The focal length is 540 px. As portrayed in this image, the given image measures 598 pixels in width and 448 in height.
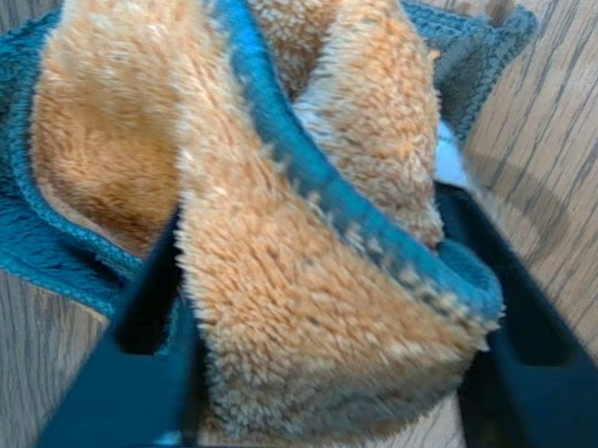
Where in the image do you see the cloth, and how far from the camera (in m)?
[247, 241], 0.072 m

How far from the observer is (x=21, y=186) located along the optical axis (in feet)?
0.379

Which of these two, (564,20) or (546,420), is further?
(564,20)

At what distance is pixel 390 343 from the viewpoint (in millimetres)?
72

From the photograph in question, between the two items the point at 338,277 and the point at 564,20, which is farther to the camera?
the point at 564,20

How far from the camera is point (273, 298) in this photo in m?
0.072

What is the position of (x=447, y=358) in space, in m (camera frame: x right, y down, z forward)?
(0.020, 0.018, 0.074)

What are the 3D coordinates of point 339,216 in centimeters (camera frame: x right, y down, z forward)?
(0.5, -0.1, 7.0)

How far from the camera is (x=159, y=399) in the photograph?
0.222 ft

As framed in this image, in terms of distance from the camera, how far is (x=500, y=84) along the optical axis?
124 mm

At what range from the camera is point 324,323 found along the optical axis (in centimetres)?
7.2

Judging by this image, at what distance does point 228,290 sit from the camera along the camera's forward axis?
7.3 centimetres

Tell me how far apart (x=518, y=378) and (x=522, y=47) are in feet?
0.258

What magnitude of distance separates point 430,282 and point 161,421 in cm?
3.8

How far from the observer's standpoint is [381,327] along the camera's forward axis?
0.235ft

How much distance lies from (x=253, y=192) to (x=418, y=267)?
2.4 centimetres
